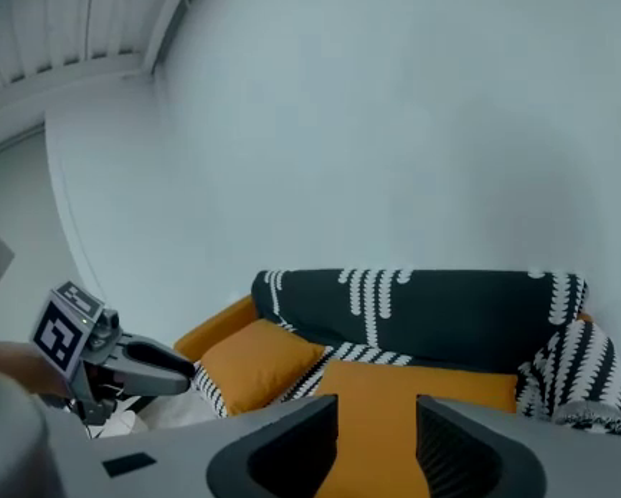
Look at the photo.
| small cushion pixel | [253, 358] |
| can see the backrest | Yes |
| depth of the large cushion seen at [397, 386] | 0.381 meters |
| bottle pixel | Not in the image |
